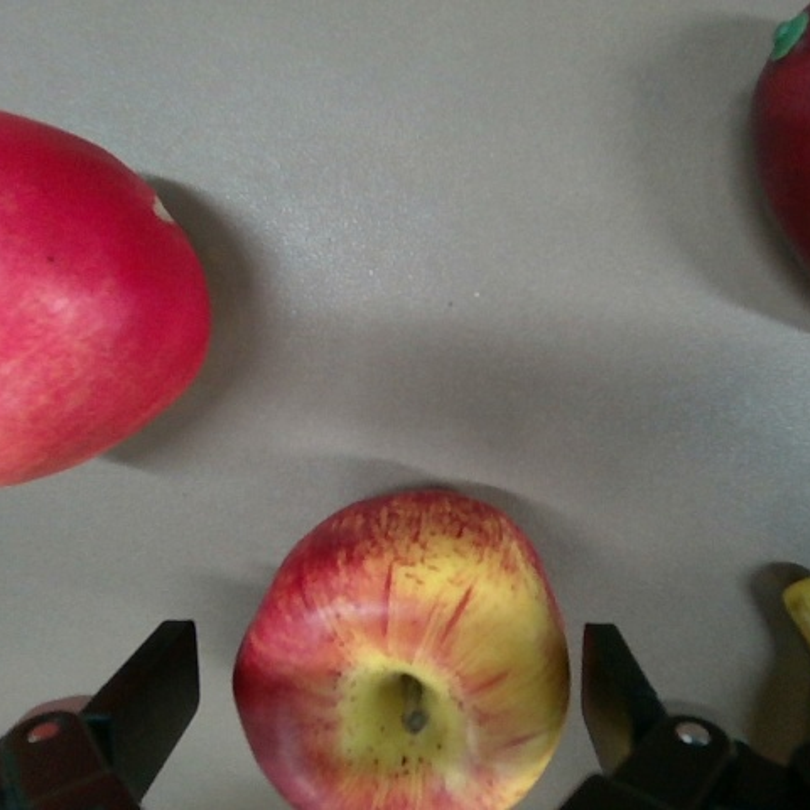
Operator: how far is the apple located at column 404, row 675 off the gripper centerline, left or right?
Robot: Right by 5 mm.
Operator: Estimate the distance between the camera and the apple located at column 404, row 675.
Robot: Roughly 133 mm.
